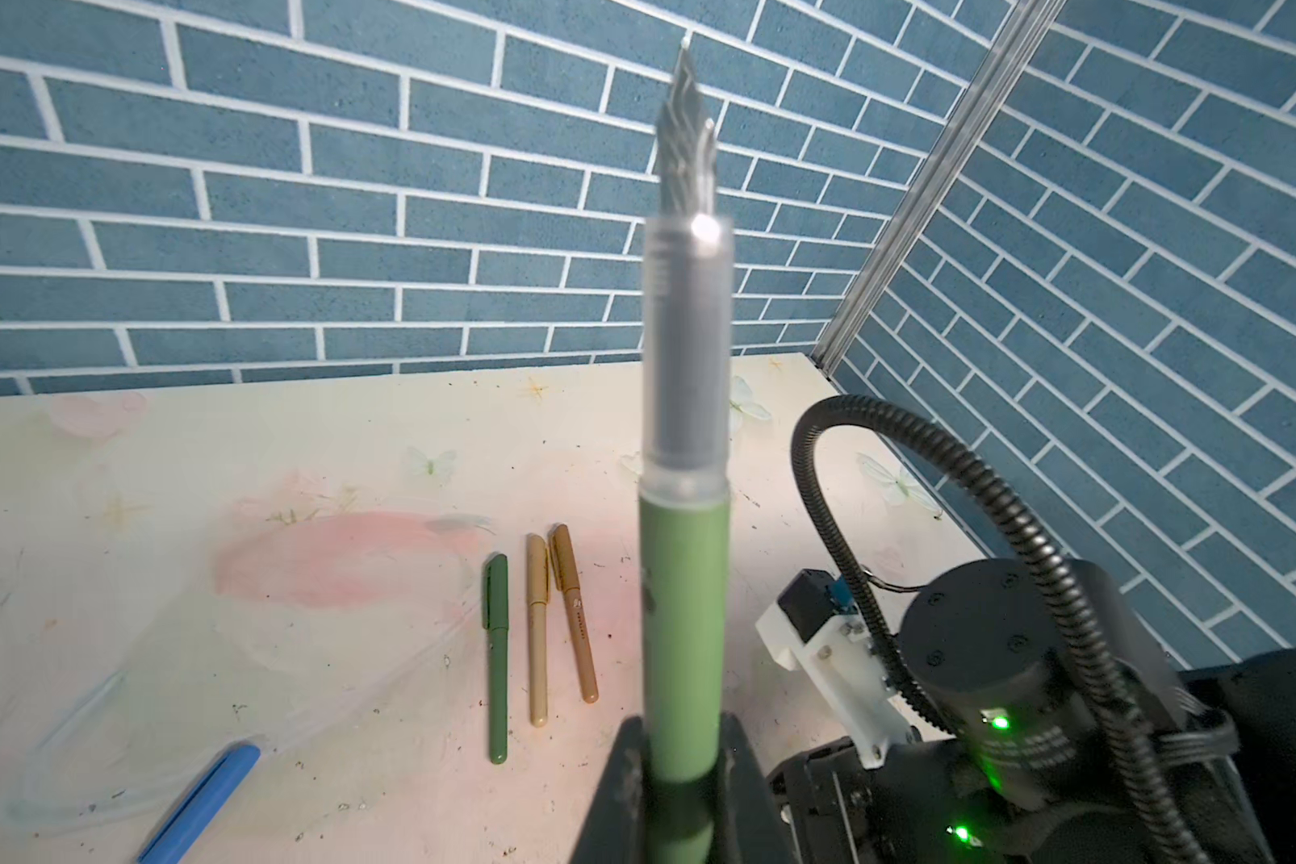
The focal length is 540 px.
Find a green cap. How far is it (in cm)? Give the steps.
Pixel: (495, 573)
Endpoints: (494, 555), (495, 628)
Size in the image = √((495 - 494)² + (628 - 555)²) = 73 px
Actual size ≈ 5.3 cm
Depth = focal length · actual size / size in the image = 540 · 5.3 / 73 = 39.2 cm
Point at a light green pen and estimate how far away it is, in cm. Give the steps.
Pixel: (700, 341)
Endpoints: (643, 453), (726, 454)
Size in the image = √((726 - 643)² + (454 - 453)²) = 83 px
Actual size ≈ 1.0 cm
Depth = focal length · actual size / size in the image = 540 · 1.0 / 83 = 6.5 cm
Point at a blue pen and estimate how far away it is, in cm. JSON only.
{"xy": [199, 808], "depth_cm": 27.5}
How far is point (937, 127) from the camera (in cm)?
69.4
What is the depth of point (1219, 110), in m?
0.521
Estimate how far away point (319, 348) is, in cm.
48.7
